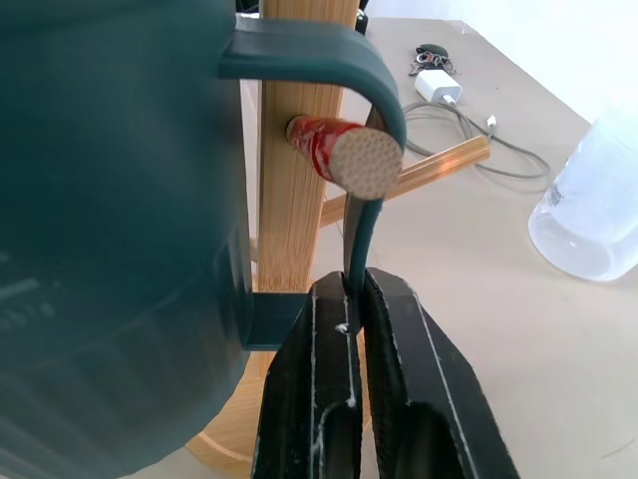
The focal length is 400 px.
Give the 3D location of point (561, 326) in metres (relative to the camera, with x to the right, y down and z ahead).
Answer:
(0.173, 0.061, 0.271)

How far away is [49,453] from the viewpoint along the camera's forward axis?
3.14 inches

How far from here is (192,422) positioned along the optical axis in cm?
9.9

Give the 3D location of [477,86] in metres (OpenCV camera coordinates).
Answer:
(0.218, -0.204, 0.519)

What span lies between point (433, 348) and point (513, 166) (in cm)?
39.6

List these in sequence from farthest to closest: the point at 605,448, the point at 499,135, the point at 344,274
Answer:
the point at 499,135, the point at 605,448, the point at 344,274

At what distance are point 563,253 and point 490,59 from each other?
0.425 metres

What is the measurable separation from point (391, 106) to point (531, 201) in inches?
14.08

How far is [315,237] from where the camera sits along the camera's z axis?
0.456 ft

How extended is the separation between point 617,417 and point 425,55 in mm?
484

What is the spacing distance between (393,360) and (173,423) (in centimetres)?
6.0

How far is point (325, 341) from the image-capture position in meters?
0.066

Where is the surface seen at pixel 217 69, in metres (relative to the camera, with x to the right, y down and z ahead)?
(-0.015, -0.027, 0.062)

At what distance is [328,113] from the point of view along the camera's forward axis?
0.320ft

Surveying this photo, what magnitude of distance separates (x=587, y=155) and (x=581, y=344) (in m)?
0.135

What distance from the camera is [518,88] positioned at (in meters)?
0.536

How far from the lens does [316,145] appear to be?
6.4 centimetres

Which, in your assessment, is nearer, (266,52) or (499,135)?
(266,52)

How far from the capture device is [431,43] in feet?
1.992

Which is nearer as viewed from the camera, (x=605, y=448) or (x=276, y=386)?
(x=276, y=386)

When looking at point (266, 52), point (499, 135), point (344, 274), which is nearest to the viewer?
point (266, 52)

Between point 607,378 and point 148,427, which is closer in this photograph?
point 148,427

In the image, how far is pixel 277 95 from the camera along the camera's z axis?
0.092m
